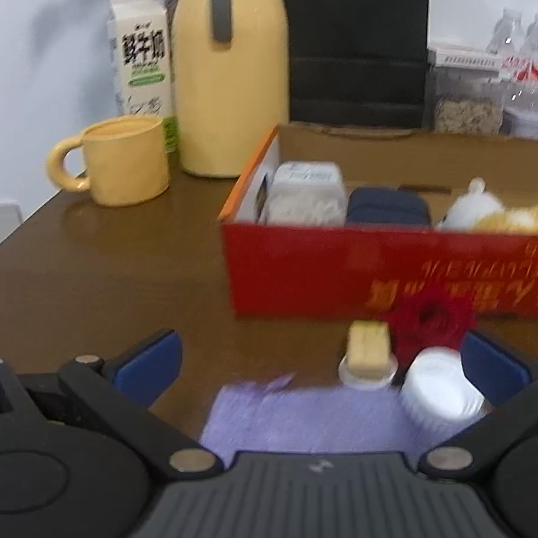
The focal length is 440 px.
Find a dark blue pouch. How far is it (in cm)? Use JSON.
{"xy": [387, 207], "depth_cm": 35.4}
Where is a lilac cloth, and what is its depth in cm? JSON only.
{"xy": [301, 422], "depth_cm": 19.3}
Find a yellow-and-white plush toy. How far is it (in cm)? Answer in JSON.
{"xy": [518, 216], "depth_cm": 27.7}
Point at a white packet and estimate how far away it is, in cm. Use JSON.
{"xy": [307, 193], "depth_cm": 36.2}
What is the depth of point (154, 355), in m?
0.12
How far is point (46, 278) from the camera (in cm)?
30.8
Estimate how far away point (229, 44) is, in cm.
43.1
